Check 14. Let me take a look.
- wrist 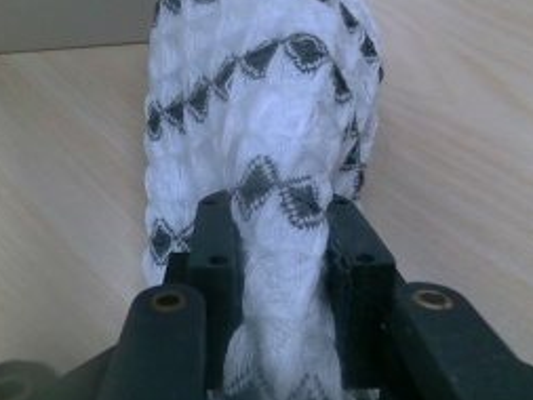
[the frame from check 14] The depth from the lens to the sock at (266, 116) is 0.084 m.
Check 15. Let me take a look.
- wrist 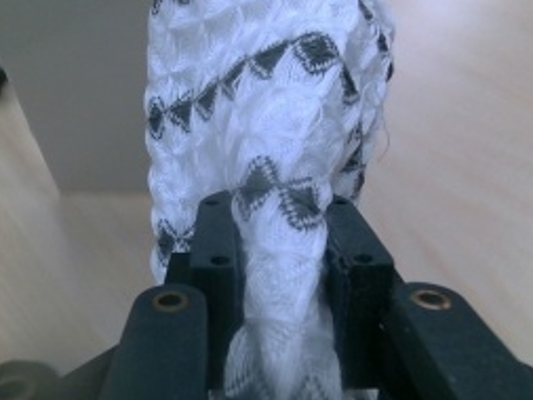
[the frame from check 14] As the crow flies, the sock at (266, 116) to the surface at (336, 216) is 0.023 m.
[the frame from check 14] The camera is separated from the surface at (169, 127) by 0.108 m.
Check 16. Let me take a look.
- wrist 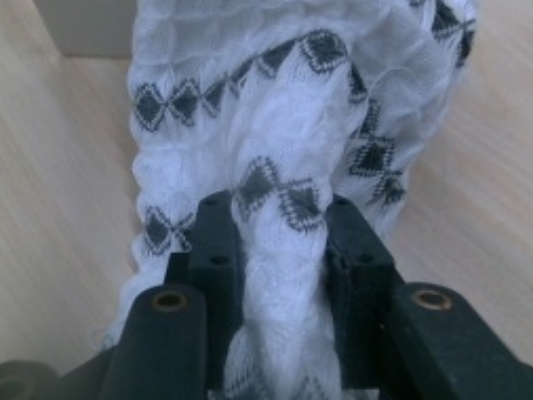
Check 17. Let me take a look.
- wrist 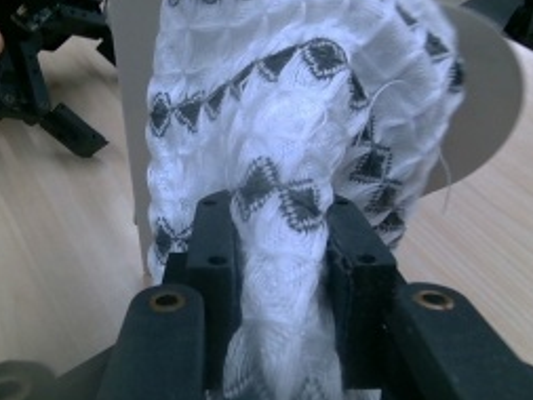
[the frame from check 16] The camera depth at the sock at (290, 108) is 0.084 m.
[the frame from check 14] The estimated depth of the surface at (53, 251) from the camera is 0.135 m.
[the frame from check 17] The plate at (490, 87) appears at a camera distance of 0.159 m.
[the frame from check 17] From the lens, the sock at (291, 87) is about 0.088 m away.
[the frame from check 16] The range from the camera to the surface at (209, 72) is 0.101 m.
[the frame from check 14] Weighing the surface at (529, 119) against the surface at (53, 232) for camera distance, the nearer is the surface at (53, 232).
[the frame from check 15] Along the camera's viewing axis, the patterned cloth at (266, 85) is 0.090 m out.
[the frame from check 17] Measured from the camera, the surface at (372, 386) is 0.080 m away.
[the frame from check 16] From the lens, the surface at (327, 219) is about 0.088 m away.
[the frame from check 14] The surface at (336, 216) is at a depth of 0.090 m.
